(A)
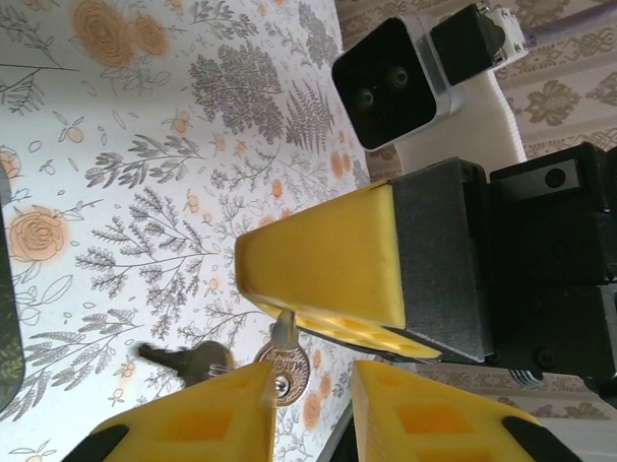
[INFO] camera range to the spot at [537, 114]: 615 mm
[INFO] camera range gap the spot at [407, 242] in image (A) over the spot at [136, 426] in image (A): 33 mm
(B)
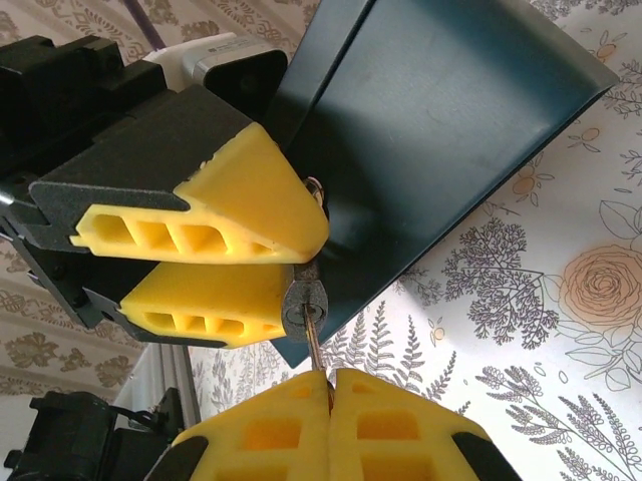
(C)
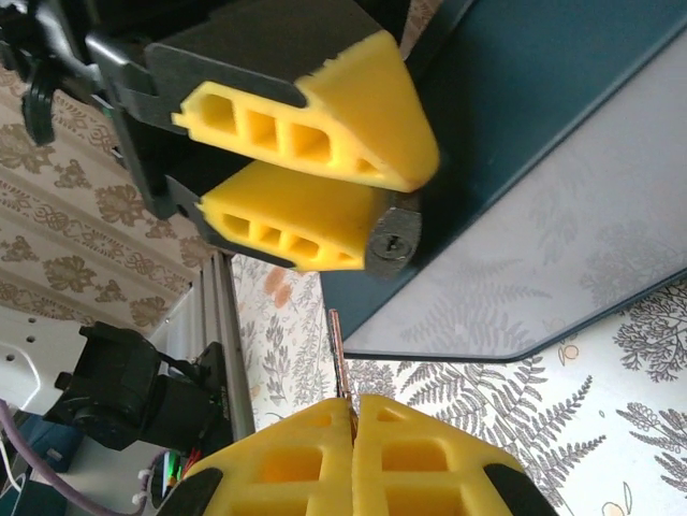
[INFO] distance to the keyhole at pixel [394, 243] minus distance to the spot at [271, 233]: -28 mm
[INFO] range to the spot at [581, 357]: 214 mm
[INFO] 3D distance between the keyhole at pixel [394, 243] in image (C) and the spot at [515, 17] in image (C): 79 mm
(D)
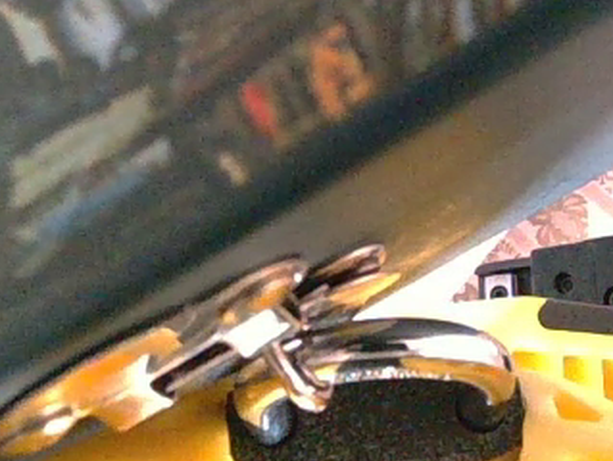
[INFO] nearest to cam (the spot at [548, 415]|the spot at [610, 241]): the spot at [548, 415]
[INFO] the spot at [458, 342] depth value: 79 mm
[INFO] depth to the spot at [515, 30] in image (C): 123 mm
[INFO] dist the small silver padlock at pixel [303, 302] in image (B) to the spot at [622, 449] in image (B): 143 mm
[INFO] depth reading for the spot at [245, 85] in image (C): 93 mm
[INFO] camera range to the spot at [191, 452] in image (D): 78 mm
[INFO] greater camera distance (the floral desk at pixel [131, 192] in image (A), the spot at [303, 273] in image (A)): the floral desk at pixel [131, 192] in image (A)
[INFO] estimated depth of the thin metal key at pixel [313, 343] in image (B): 105 mm
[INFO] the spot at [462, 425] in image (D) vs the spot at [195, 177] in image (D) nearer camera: the spot at [195, 177] in image (D)
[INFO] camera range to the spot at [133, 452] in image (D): 77 mm
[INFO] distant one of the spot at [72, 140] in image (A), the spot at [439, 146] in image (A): the spot at [72, 140] in image (A)
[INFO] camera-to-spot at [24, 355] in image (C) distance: 313 mm
